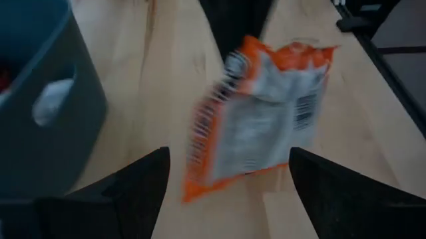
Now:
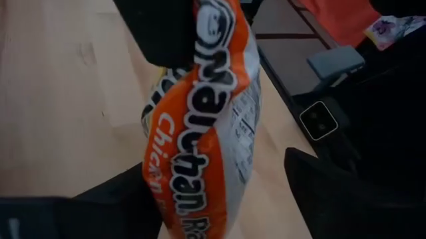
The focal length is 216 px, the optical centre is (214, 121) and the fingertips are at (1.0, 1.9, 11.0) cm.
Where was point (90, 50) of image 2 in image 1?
[202, 60]
